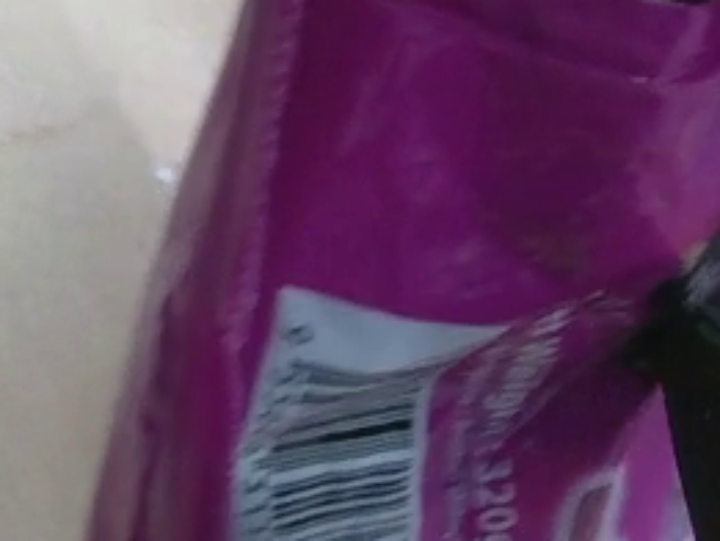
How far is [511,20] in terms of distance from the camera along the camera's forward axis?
101 millimetres

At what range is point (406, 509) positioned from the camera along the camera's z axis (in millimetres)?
126

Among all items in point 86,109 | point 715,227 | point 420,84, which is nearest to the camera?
point 420,84

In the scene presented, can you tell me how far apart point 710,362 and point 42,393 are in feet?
0.561

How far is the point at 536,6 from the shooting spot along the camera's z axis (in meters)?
0.100

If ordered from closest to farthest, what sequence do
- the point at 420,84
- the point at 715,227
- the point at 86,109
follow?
the point at 420,84 < the point at 715,227 < the point at 86,109

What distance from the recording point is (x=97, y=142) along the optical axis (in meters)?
0.292

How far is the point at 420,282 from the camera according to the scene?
0.112 metres

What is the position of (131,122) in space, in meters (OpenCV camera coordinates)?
(-0.058, -0.037, 0.299)

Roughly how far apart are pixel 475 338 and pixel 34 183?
186 millimetres

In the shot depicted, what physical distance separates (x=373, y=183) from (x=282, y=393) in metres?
0.022

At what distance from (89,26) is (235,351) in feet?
0.694

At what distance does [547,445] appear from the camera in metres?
0.133

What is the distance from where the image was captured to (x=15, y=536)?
0.251 metres

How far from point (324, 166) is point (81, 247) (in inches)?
7.29

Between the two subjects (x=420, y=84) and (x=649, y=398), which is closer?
(x=420, y=84)

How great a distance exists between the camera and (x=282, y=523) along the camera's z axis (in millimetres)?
121

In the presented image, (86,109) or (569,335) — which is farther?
(86,109)

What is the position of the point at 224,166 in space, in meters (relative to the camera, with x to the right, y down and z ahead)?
(-0.012, -0.009, 0.109)

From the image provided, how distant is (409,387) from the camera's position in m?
0.118

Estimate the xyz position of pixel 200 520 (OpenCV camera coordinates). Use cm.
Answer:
(-1.6, 2.4, 11.9)

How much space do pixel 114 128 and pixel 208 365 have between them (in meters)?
0.196
